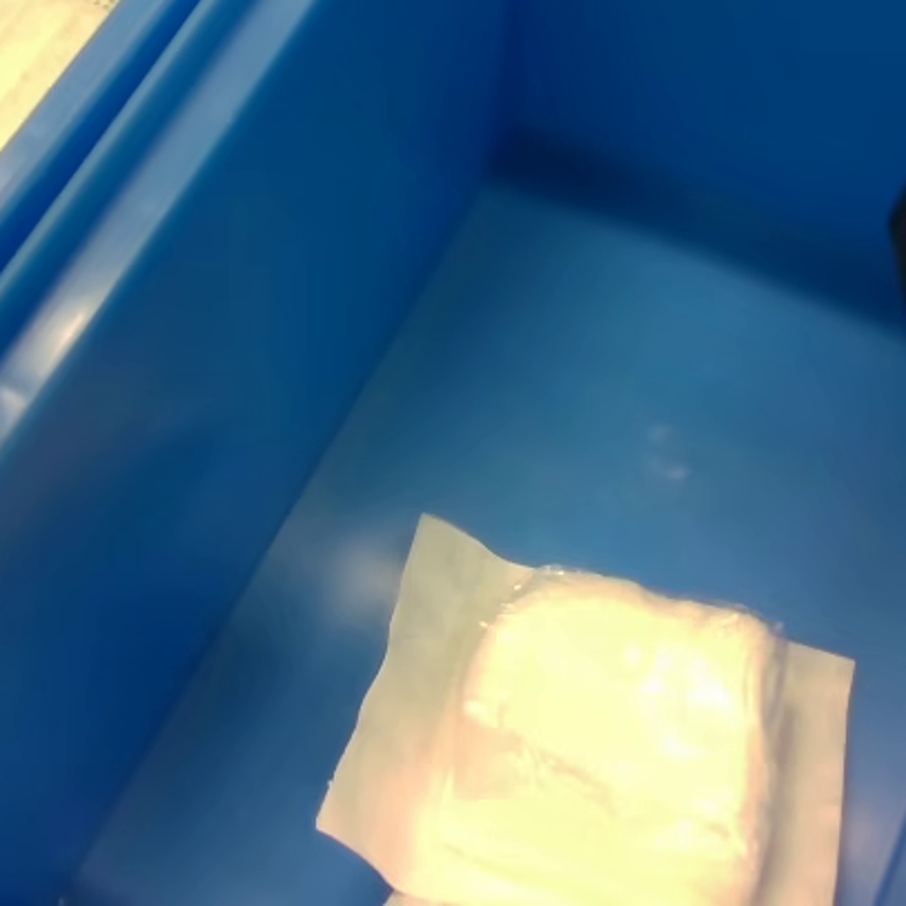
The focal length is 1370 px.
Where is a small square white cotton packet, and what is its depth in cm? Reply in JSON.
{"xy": [595, 751], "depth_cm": 22.9}
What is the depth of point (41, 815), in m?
0.227
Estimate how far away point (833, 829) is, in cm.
24.4
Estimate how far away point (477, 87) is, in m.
0.280
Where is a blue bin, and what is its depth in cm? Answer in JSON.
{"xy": [219, 397], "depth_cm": 22.2}
